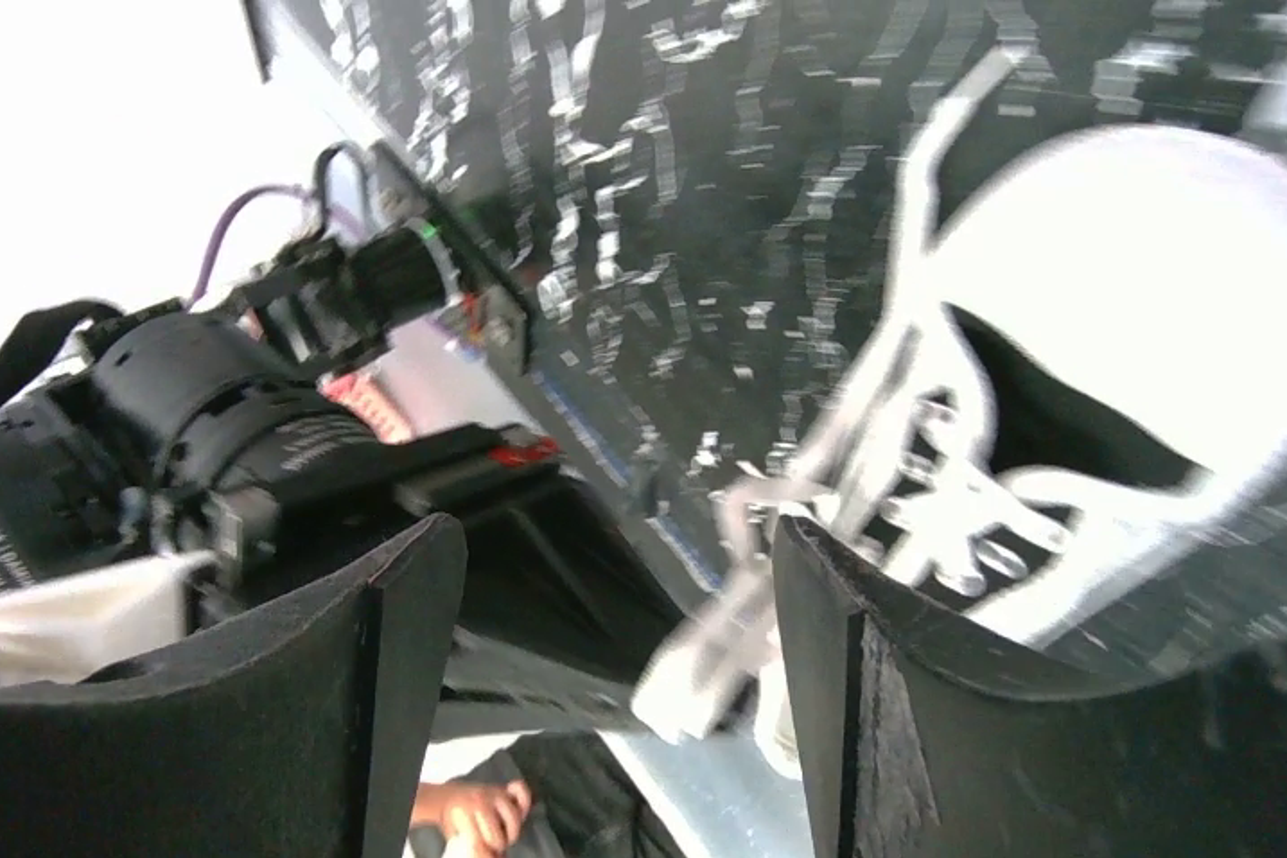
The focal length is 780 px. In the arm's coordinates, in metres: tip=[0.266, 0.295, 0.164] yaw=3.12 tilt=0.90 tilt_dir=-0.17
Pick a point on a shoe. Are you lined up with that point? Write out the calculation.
Shoe: at (1185, 341)
Going straight down, the gripper lands at: (944, 328)
Gap right in the image ≈ 0.050 m
Gap up in the image ≈ 0.024 m
Image right, in the arm's axes = (cos(yaw), sin(yaw)) = (cos(3.12), sin(3.12)) = (-1.000, 0.022)
Image up, in the arm's axes = (-sin(yaw), cos(yaw)) = (-0.022, -1.000)
Move = gap right × image right + gap up × image up = 0.050 × (-1.000, 0.022) + 0.024 × (-0.022, -1.000) = (-0.051, -0.023) m
Goal = tip + move = (0.266, 0.295) + (-0.051, -0.023) = (0.215, 0.272) m
Length of the move = √((-0.051)² + (-0.023)²) = 0.056 m
Lined up (within 0.02 m)? 0.056 ≥ 0.02, so no
